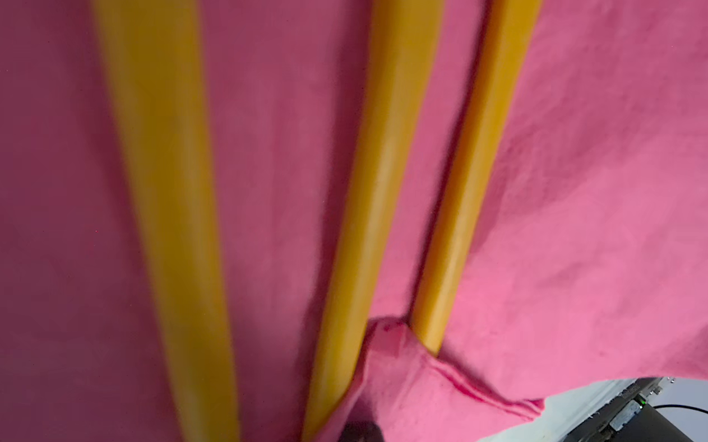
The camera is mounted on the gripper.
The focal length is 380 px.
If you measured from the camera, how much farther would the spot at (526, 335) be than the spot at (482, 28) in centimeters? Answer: 4.4
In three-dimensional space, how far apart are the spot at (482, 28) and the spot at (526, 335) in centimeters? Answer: 7.5
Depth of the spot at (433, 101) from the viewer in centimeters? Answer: 5.7
